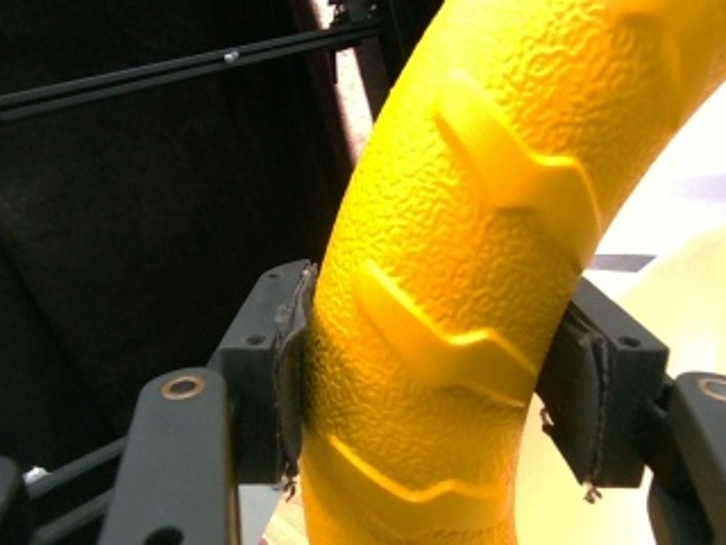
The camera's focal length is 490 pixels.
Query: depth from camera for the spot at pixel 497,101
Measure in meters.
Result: Maybe 0.061 m.
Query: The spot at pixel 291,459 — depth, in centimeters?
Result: 7.7 cm.
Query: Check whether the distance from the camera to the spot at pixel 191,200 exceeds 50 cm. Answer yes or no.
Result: yes
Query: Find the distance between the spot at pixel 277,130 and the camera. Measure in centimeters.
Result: About 125.4 cm from the camera.
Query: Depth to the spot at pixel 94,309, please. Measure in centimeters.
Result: 103.4 cm.
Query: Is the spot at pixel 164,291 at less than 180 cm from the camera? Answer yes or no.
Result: yes
